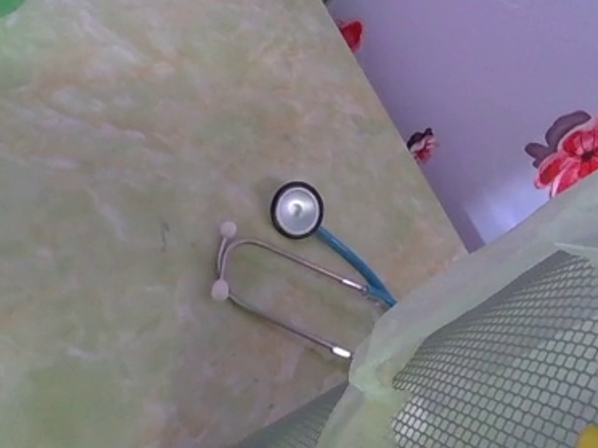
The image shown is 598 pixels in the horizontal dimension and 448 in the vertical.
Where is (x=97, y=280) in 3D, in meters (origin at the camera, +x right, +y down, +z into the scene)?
(-0.123, 0.034, 0.379)

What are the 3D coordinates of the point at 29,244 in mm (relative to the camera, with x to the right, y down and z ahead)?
(-158, 12, 362)

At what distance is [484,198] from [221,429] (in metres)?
0.461

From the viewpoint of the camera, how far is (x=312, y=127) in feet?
2.010

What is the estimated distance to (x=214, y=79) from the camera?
554 mm

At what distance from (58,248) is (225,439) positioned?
15.3 cm

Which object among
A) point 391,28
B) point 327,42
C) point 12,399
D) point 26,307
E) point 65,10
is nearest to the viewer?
point 12,399

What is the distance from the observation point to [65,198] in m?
0.393

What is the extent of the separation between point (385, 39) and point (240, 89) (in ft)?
0.943

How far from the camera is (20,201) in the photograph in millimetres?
372

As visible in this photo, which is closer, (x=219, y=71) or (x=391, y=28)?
(x=219, y=71)

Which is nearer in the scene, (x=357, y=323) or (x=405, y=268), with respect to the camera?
(x=357, y=323)

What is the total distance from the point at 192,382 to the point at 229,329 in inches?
1.99

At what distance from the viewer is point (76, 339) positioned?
13.81 inches

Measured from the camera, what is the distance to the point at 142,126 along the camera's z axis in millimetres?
469

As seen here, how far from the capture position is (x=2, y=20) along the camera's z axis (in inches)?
17.13

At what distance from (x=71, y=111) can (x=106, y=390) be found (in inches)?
7.84

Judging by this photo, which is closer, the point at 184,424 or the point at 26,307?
the point at 26,307

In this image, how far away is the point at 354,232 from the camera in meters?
0.568

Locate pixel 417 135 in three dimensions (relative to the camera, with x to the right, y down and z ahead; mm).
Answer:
(143, -108, 776)

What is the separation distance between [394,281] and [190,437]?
0.261 metres

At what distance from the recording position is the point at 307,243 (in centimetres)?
51.8

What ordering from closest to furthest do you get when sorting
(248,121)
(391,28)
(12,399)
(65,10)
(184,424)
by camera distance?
(12,399) < (184,424) < (65,10) < (248,121) < (391,28)
